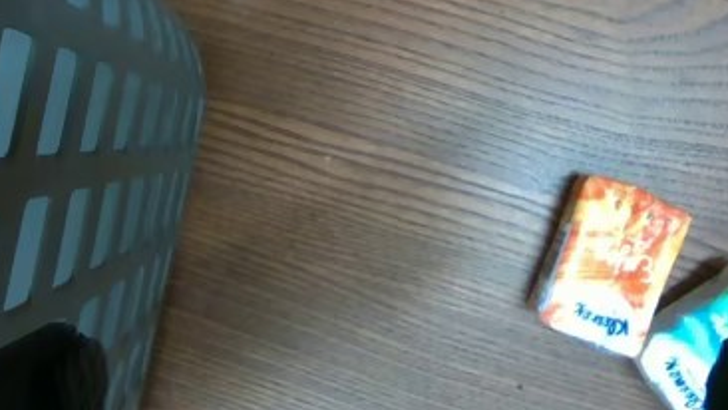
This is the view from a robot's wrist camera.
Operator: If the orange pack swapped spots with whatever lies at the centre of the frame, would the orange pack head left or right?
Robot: left
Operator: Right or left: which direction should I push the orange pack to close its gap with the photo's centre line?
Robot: left
